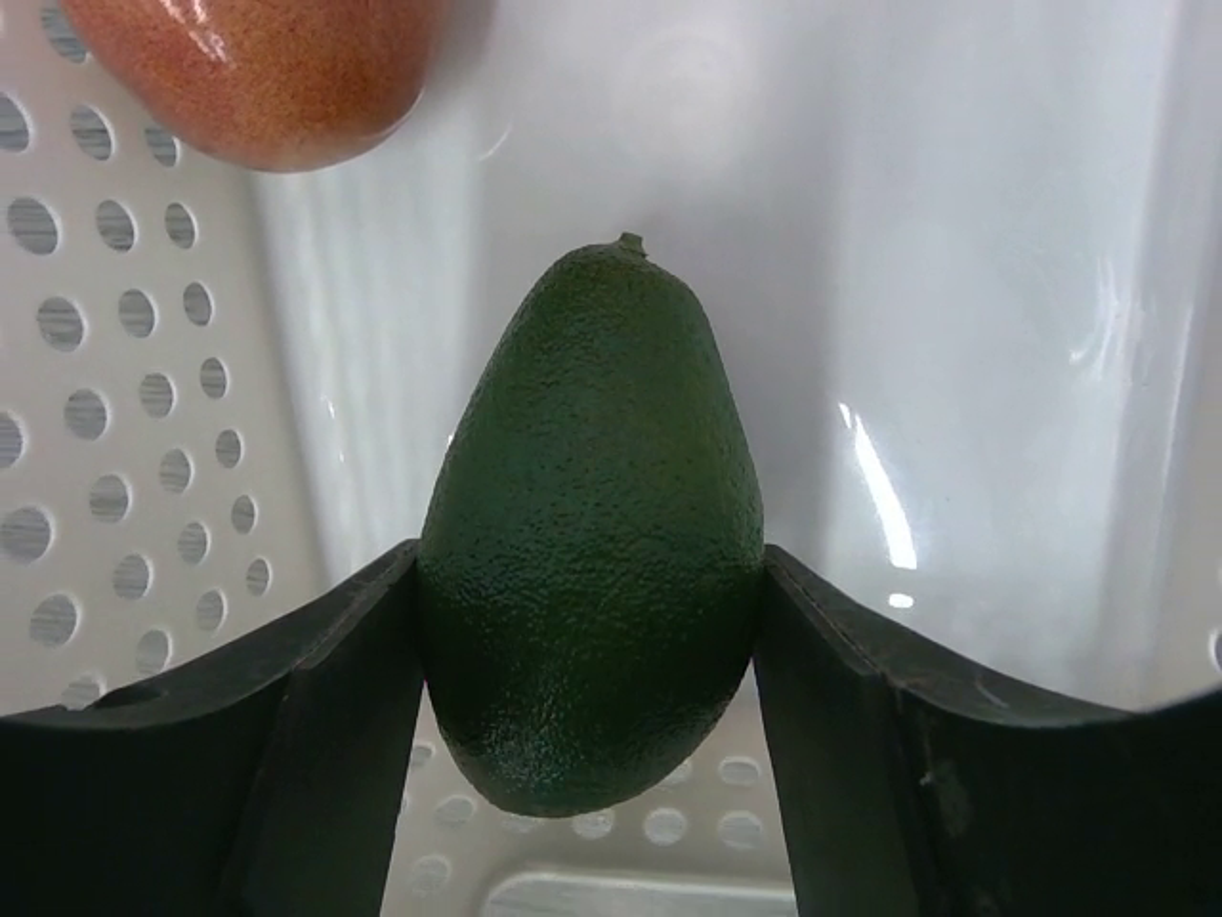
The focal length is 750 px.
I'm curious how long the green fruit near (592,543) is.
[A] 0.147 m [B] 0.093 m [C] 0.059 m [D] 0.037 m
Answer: [B]
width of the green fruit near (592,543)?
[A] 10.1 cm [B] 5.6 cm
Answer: [B]
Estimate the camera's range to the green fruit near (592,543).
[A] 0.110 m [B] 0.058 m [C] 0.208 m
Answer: [A]
